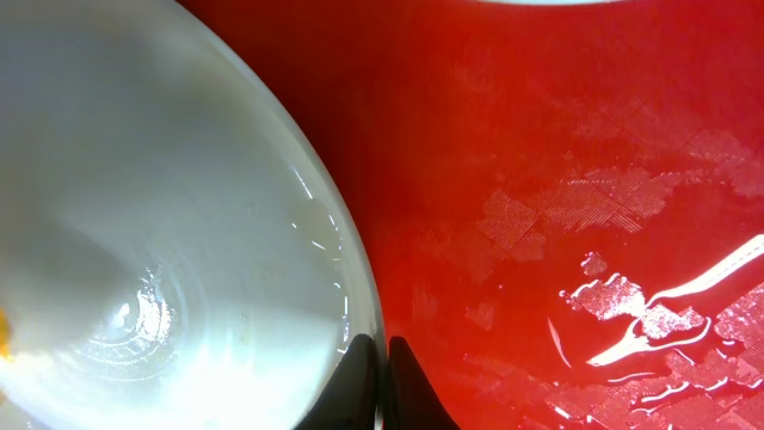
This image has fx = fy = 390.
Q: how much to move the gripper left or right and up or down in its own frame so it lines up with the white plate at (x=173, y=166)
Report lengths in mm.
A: 52 mm to the left / 41 mm up.
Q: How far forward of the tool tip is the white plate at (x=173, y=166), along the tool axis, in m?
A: 0.022 m.
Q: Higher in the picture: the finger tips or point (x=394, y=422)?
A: The finger tips.
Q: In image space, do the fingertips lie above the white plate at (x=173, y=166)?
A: No.
